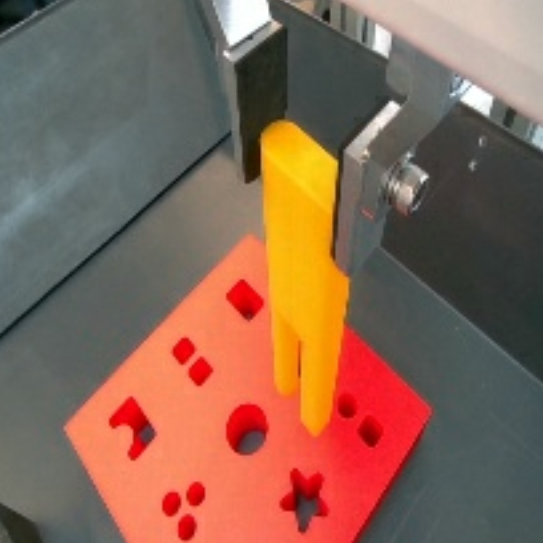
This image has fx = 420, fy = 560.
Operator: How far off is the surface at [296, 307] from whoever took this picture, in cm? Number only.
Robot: 19.0
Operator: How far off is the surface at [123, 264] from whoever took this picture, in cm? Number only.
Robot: 50.9
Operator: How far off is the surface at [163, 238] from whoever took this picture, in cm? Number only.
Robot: 52.3
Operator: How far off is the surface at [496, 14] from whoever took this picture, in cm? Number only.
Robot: 6.4
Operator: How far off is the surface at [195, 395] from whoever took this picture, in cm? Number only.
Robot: 37.0
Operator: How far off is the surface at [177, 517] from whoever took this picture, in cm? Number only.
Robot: 32.2
